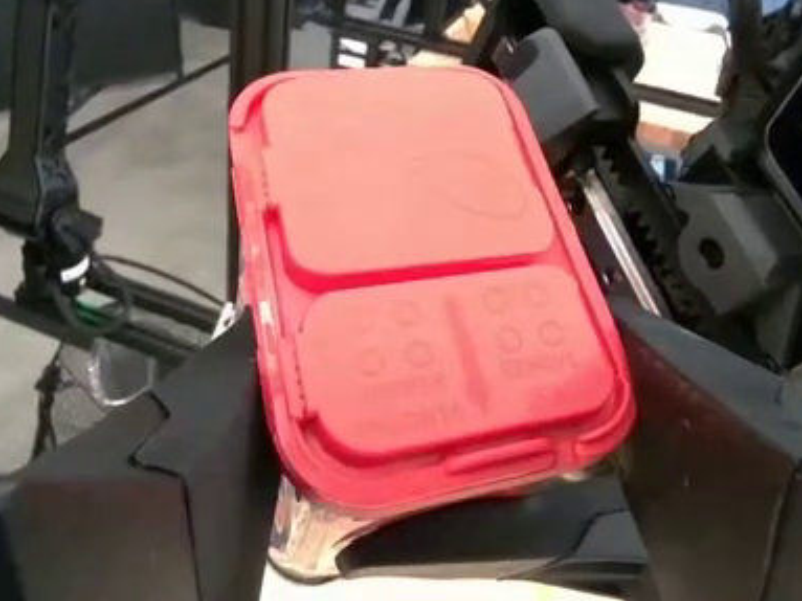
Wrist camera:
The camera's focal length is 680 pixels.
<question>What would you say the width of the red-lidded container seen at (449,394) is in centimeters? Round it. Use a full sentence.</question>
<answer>A grasp on the red-lidded container seen at (449,394) requires a jaw opening of about 4 cm.</answer>
